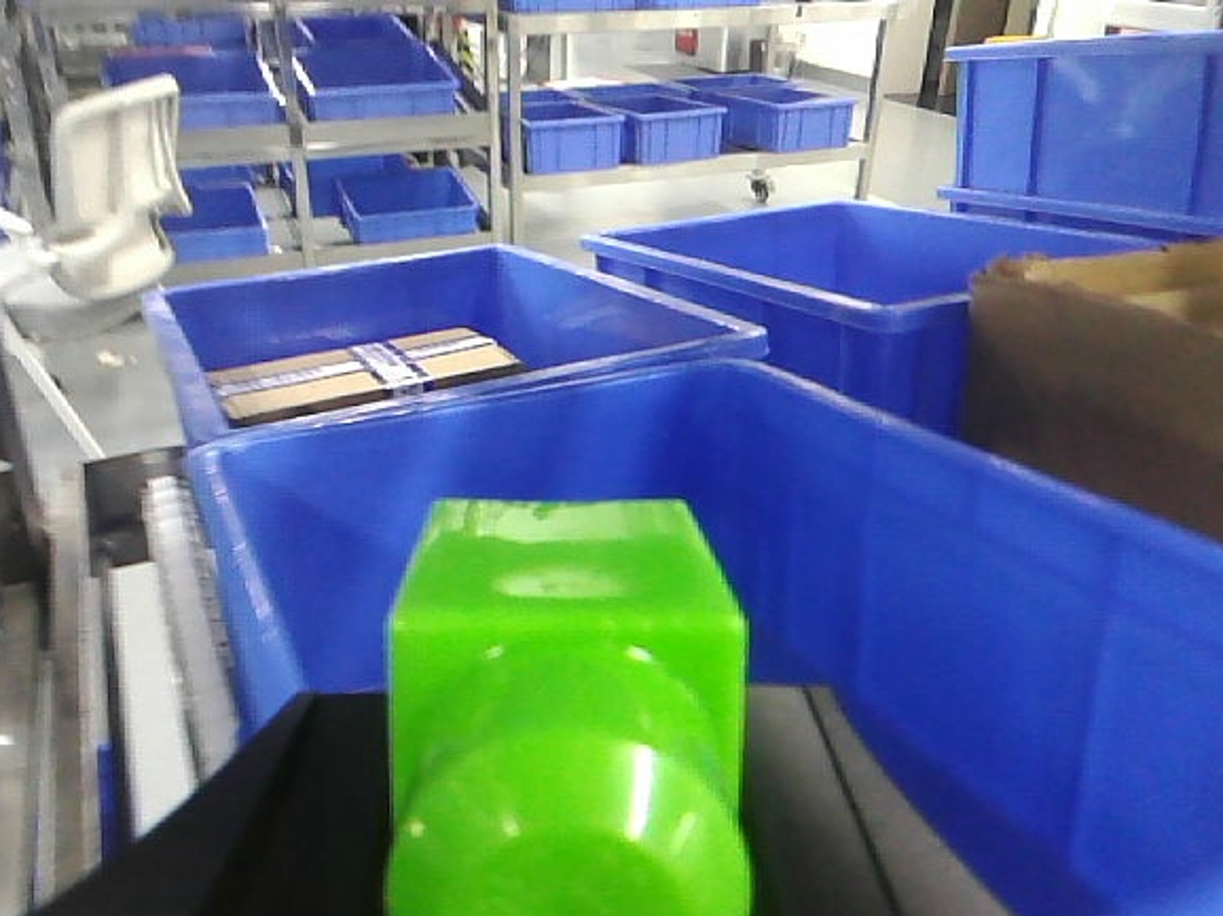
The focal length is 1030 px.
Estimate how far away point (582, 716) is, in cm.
8.1
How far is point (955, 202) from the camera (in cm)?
123.7
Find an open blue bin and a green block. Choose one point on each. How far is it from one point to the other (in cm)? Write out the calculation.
Open blue bin: at (991, 637), depth ≈ 46.0 cm
Green block: at (563, 603), depth ≈ 9.0 cm
Gap in the image plane ≈ 20.7 cm
Depth gap = 46.0 − 9.0 = 37.0 cm
Distance = √(gap in the image plane² + depth gap²) = √(20.7² + 37.0²) = 42.4 cm
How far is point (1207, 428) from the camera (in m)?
0.54
